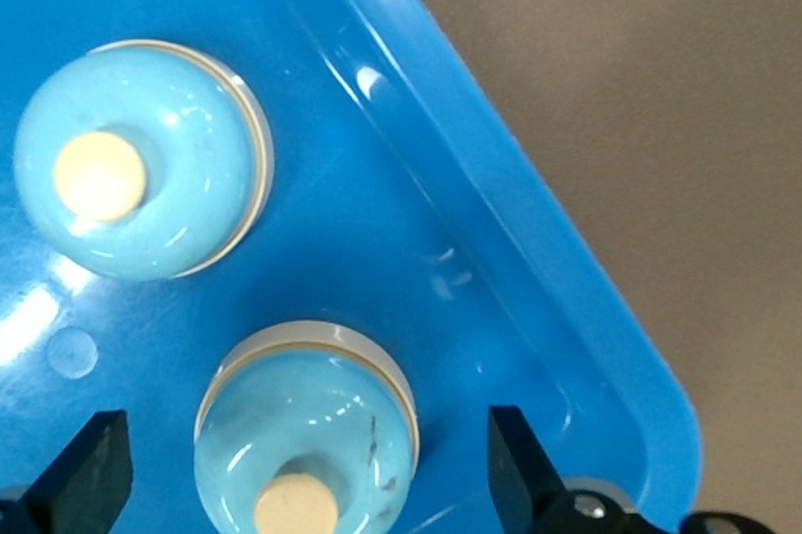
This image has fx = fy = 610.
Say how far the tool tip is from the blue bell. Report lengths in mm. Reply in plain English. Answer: 17 mm, roughly.
